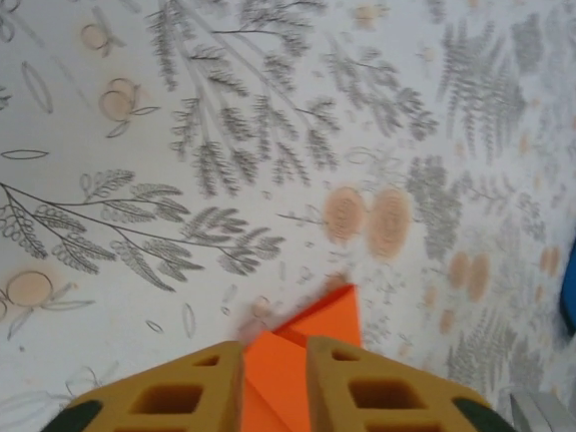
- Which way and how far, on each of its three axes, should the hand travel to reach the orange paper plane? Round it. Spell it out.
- zero centimetres to the left, then eight centimetres down, then five centimetres forward
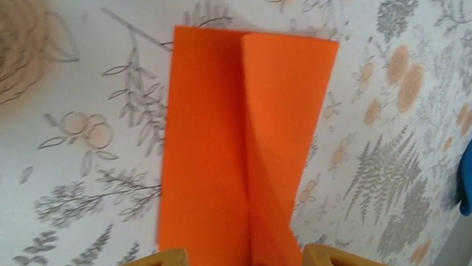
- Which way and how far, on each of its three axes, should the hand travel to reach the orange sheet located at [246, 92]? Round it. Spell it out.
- zero centimetres to the right, then two centimetres up, then eight centimetres forward
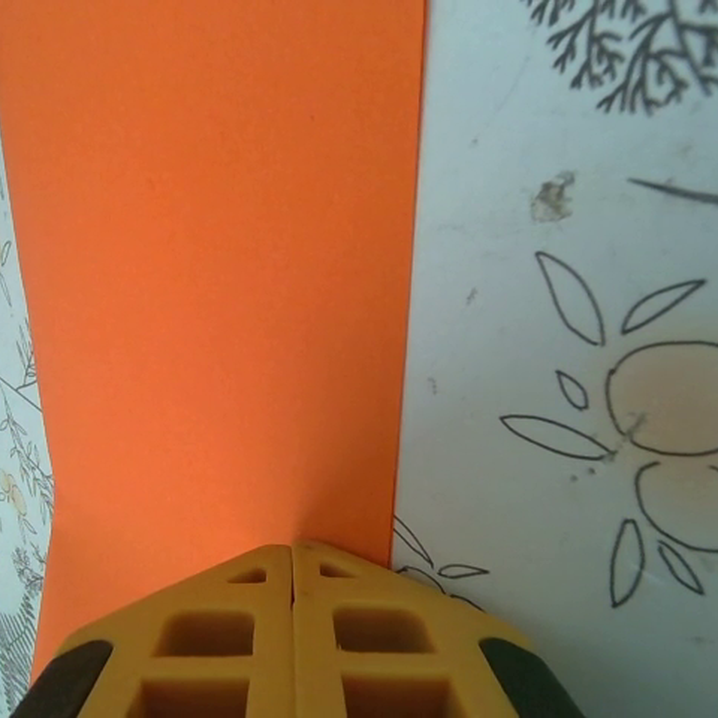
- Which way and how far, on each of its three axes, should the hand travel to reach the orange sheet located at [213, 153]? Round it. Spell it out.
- one centimetre to the left, then six centimetres up, then two centimetres forward
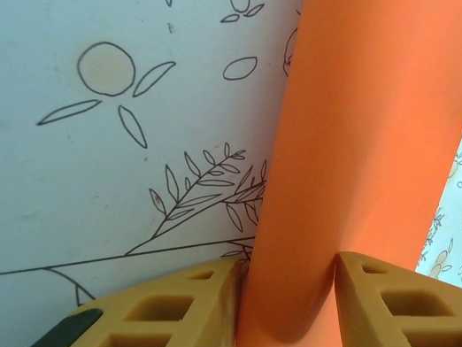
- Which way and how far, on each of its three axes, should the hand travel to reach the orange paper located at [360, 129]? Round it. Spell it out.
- two centimetres to the right, then four centimetres up, then one centimetre forward
